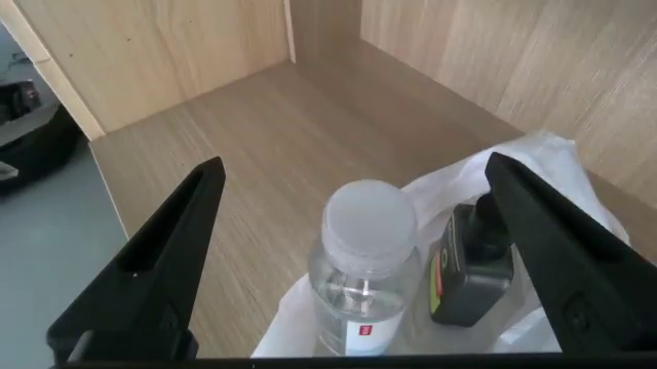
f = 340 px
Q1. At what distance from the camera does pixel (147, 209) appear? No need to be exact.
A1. The camera is 34 cm from pixel (147, 209).

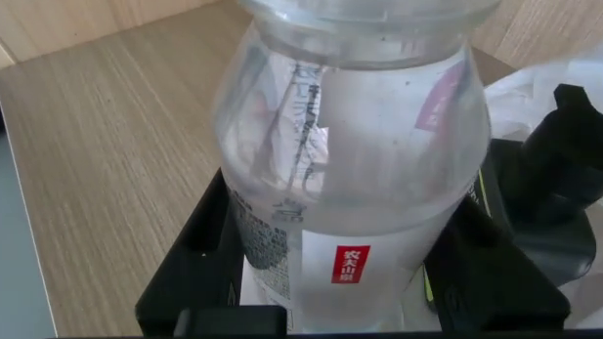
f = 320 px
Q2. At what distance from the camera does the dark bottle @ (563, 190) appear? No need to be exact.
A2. The camera is 12 cm from the dark bottle @ (563, 190).

